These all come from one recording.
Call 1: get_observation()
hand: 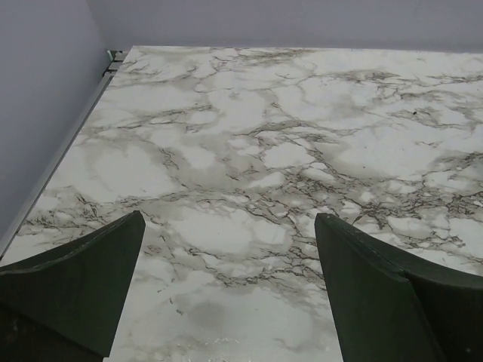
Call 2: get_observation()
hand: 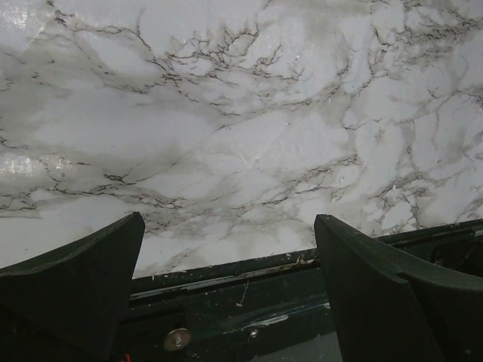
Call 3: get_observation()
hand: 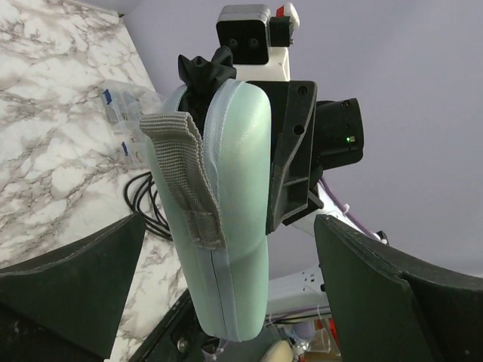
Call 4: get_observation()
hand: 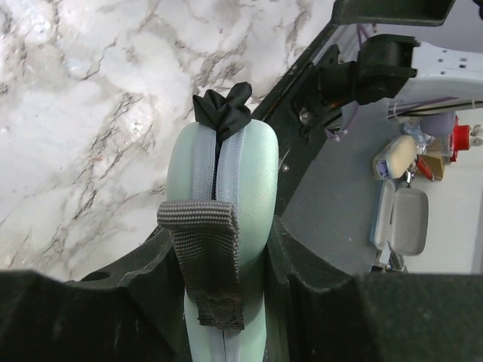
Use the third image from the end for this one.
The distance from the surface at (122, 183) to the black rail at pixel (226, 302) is 7.2 inches.
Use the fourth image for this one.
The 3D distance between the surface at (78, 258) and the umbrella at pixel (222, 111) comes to 8.6 inches.
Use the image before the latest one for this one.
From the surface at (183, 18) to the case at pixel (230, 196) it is 32.5 inches.
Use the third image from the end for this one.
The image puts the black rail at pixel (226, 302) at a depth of 13.2 inches.
